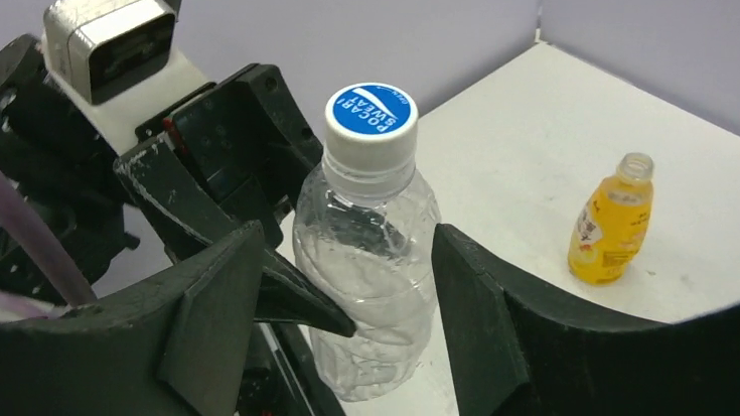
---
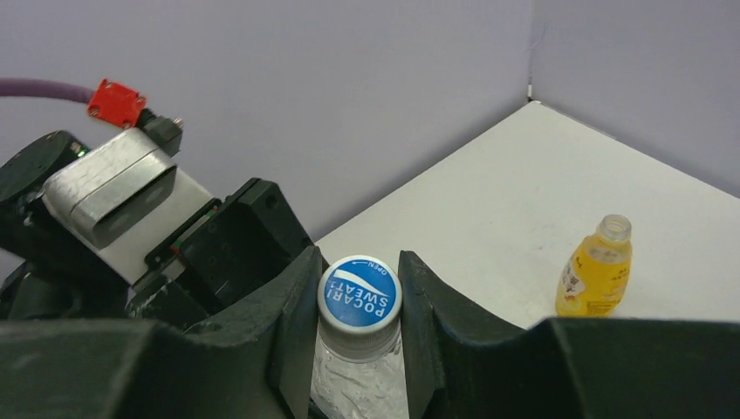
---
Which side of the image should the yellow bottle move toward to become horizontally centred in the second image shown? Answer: Left
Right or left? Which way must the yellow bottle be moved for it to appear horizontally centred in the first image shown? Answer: Left
